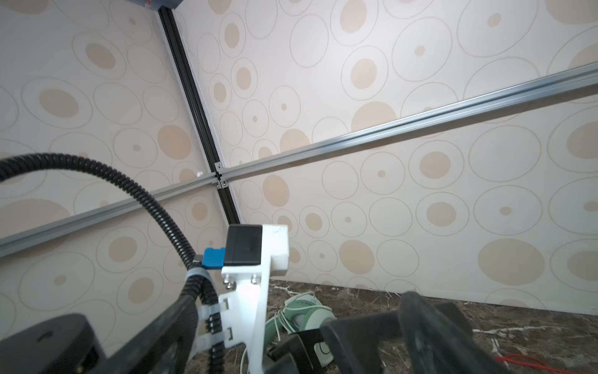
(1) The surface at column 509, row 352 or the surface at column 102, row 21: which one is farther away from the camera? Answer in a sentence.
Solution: Between the surface at column 102, row 21 and the surface at column 509, row 352, the one that lies farther from the camera is the surface at column 102, row 21.
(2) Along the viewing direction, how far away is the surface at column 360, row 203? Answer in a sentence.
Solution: The camera sees the surface at column 360, row 203 at a depth of 22.6in.
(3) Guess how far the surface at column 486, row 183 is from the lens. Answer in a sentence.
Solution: In this image, the depth of the surface at column 486, row 183 is roughly 17.1in.
